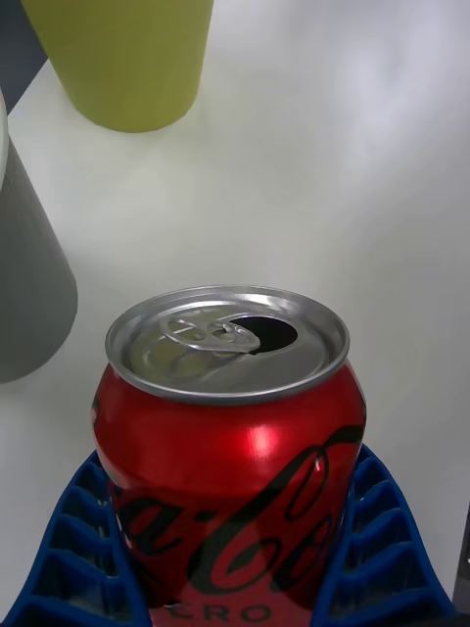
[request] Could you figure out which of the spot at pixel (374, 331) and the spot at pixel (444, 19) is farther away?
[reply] spot at pixel (444, 19)
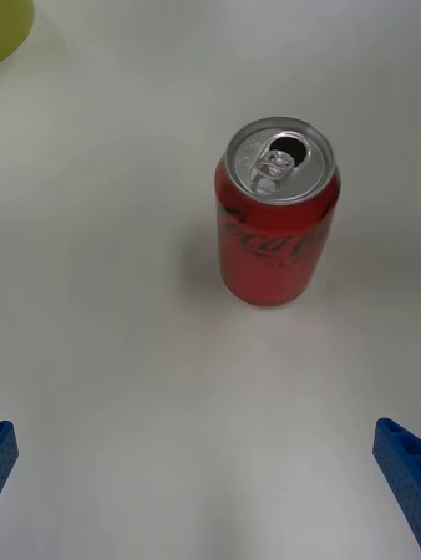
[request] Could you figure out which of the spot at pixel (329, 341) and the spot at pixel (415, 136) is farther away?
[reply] spot at pixel (415, 136)
